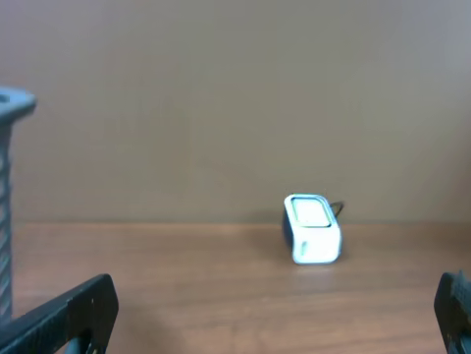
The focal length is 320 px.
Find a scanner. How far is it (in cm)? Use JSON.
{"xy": [312, 229], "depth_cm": 58.2}
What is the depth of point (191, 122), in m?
0.606
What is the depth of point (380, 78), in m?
0.656
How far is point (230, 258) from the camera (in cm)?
57.2
